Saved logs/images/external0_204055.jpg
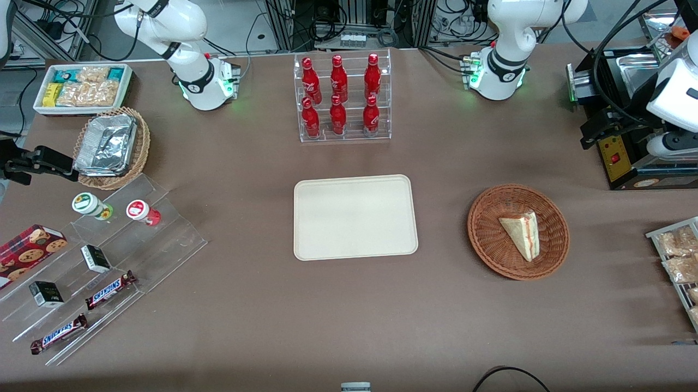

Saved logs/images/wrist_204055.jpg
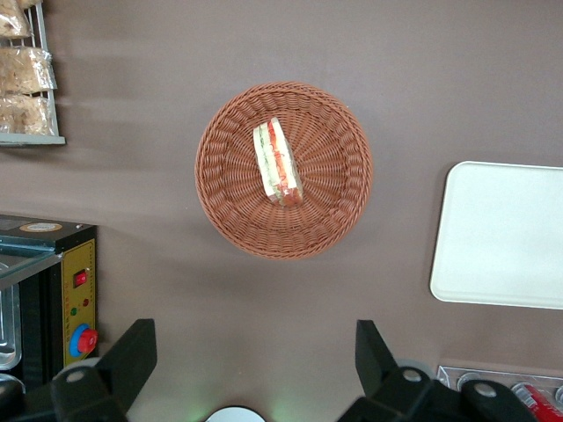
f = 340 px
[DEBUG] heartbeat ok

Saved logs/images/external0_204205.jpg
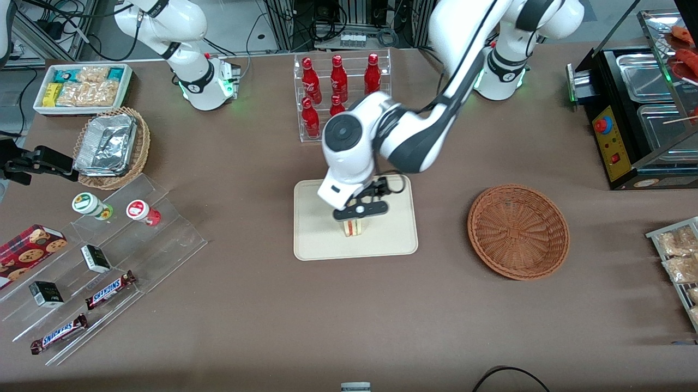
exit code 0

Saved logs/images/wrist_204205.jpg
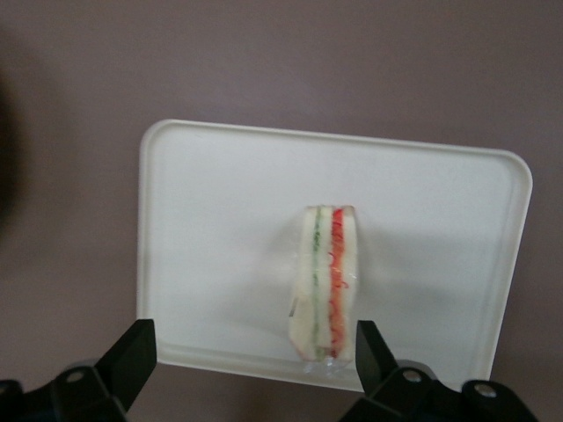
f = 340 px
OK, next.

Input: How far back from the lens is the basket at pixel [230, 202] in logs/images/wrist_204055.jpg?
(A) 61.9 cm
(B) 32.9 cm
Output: A
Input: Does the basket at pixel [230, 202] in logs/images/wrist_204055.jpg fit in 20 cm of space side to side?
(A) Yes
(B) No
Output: B
